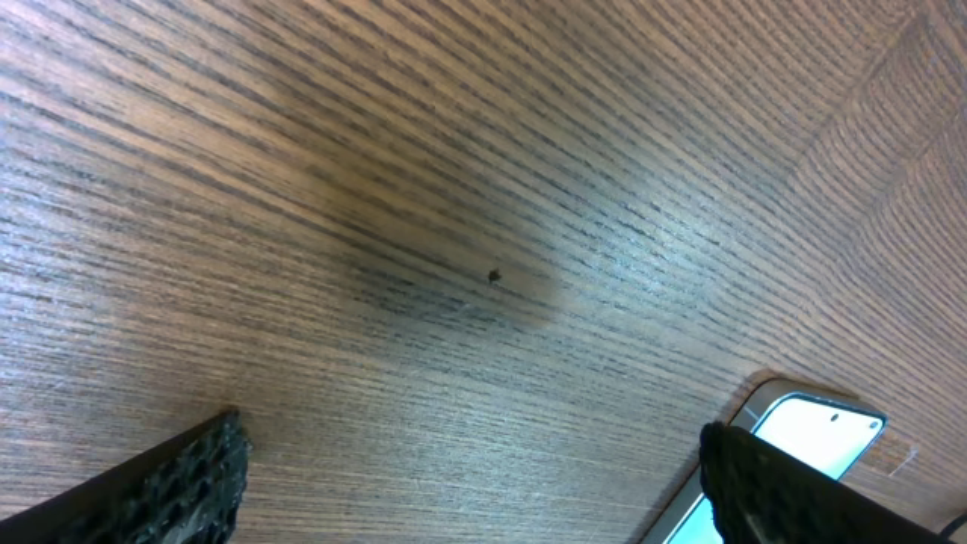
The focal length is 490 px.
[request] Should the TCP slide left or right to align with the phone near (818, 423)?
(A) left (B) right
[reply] B
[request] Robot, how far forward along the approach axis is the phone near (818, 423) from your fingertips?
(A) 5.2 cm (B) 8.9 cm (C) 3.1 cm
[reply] A
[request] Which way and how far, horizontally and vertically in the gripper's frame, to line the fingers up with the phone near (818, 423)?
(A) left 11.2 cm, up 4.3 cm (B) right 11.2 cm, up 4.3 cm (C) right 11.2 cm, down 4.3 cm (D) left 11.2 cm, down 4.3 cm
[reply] C
